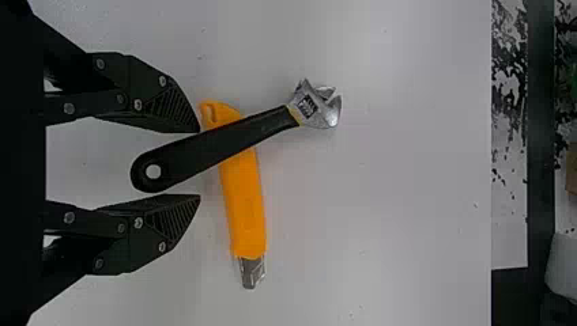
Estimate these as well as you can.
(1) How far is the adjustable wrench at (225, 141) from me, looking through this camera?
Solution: Maybe 8.2 in.
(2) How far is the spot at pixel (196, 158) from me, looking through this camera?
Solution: Maybe 7.7 in.
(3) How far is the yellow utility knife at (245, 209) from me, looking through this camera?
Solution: Maybe 8.9 in.
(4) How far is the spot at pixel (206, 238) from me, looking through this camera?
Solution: Maybe 9.1 in.
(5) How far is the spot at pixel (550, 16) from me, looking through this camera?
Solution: Maybe 79.7 in.
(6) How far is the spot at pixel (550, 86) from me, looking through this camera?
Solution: Maybe 78.1 in.
